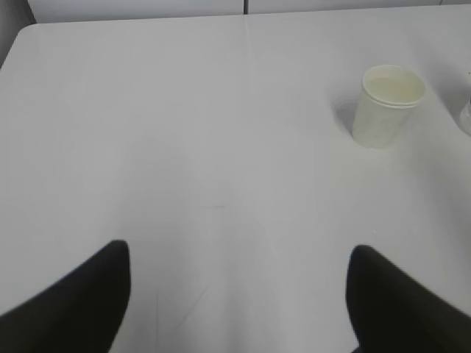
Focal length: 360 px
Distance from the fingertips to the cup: 14 in.
